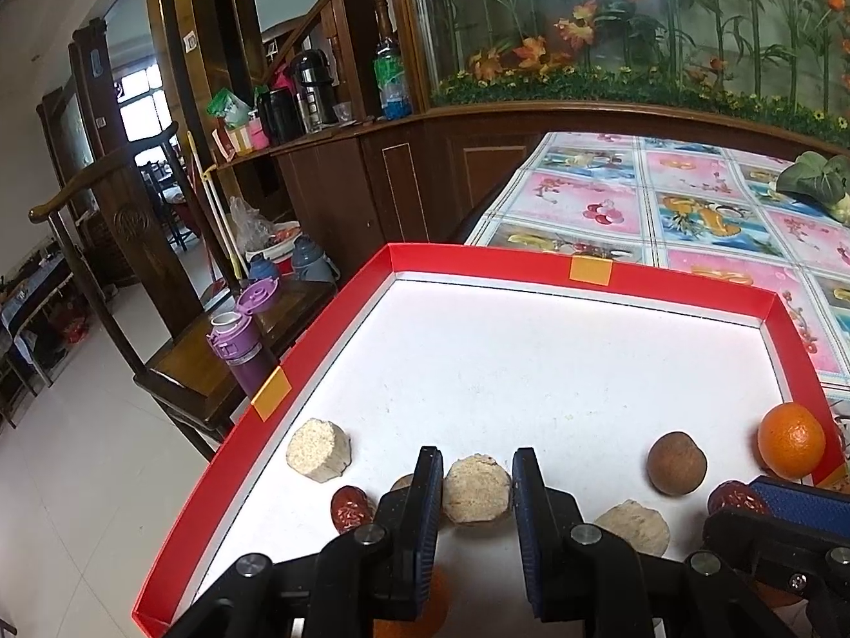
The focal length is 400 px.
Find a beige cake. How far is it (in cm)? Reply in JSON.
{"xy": [477, 489], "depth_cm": 11.2}
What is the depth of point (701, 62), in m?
0.882
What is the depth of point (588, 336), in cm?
21.5
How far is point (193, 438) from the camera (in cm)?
86.0
